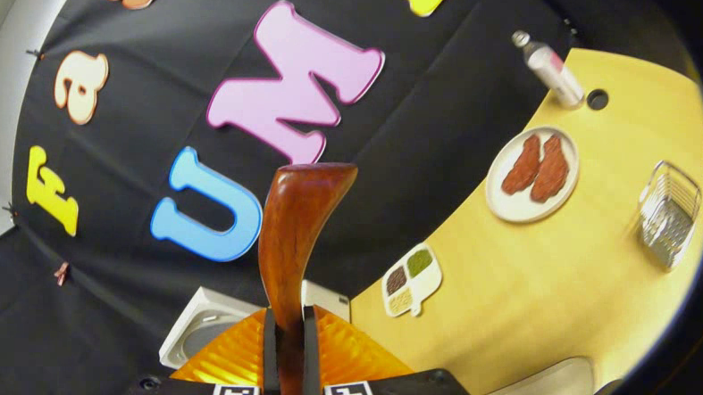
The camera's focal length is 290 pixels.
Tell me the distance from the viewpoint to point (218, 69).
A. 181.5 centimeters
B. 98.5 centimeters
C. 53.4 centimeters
C.
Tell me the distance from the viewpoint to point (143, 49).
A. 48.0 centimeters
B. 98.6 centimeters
A.
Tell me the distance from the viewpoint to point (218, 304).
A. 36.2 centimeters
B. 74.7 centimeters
A.
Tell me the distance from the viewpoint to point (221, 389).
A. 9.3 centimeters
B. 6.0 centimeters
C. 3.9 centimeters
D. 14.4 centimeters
B.
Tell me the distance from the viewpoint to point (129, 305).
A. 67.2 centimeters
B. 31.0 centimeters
A.
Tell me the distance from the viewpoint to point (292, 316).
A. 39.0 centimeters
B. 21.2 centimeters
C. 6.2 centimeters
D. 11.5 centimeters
D.
